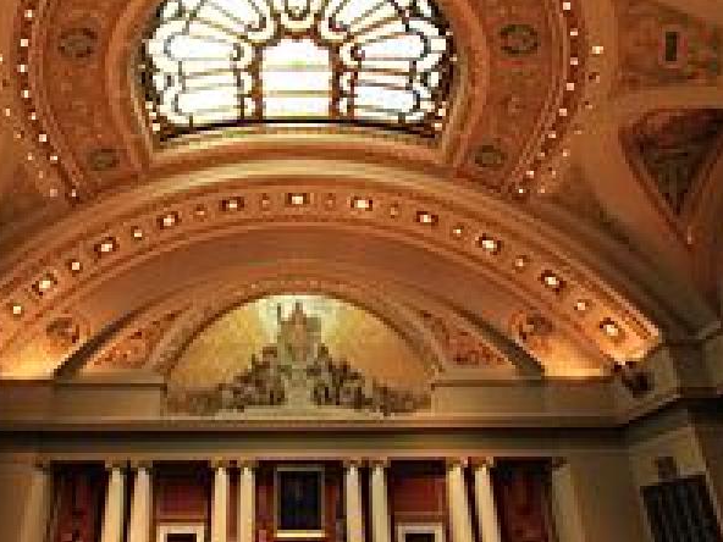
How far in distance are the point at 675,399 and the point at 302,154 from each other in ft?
31.9

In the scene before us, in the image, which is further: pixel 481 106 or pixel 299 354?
pixel 299 354

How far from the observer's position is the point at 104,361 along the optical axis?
16.9 metres

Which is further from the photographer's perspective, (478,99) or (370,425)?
(370,425)

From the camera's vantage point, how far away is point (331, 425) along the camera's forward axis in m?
16.5

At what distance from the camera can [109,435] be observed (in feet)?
52.8

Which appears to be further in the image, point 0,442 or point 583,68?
point 0,442

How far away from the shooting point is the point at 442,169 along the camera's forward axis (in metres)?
15.4

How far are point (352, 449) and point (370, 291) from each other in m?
4.28

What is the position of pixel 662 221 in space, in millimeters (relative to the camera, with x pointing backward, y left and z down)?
(-14197, -6064, -991)

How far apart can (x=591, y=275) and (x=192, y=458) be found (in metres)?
10.2

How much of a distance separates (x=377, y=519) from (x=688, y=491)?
6667mm

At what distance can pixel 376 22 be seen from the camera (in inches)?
534

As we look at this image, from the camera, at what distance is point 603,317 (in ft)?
53.4

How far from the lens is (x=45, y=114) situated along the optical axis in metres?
12.2

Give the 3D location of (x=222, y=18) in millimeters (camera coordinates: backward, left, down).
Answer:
(-13284, 2771, -5005)

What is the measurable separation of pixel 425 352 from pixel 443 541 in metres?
4.74

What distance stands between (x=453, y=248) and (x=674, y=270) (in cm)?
499

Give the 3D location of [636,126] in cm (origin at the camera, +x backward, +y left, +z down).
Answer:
(-1297, -506, -267)

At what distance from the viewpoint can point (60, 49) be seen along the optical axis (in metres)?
11.4

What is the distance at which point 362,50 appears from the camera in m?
14.2
